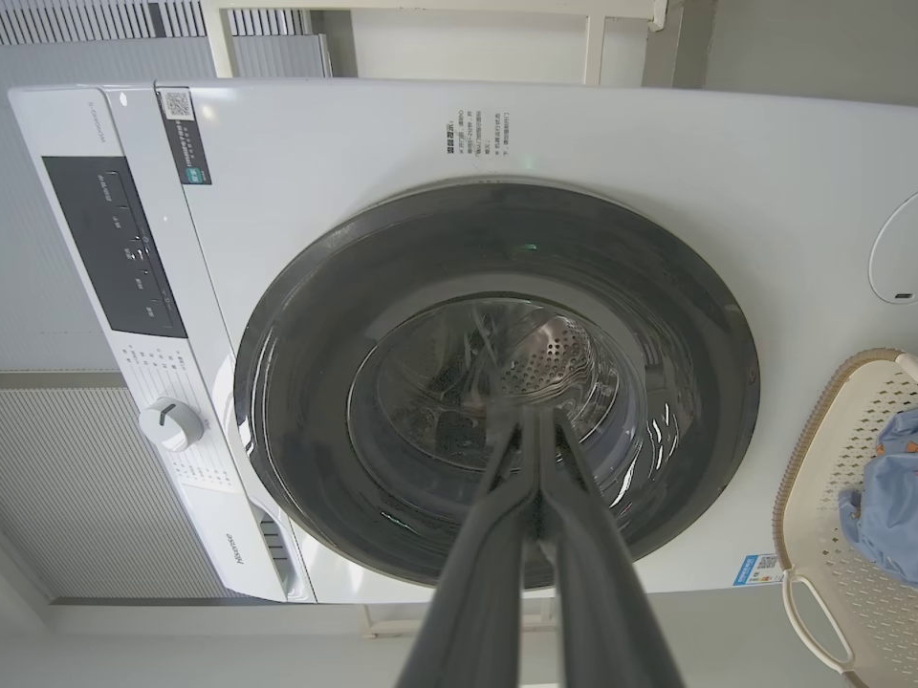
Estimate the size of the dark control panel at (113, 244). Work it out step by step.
Physical size ≈ 14.5 cm
Opposite edges: (83, 156), (144, 333)
Size in the image = √((144 - 83)² + (333 - 156)²) = 187 px
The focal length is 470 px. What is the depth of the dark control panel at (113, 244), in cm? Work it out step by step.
Depth = focal length × physical size / size in the image = 470 × 14.5 / 187 = 36.4 cm
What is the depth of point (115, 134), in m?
0.34
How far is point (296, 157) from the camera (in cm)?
33.6
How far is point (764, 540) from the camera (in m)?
0.58
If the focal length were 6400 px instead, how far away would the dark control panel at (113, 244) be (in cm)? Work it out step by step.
Depth = focal length × physical size / size in the image = 6400 × 14.5 / 187 = 496.3 cm
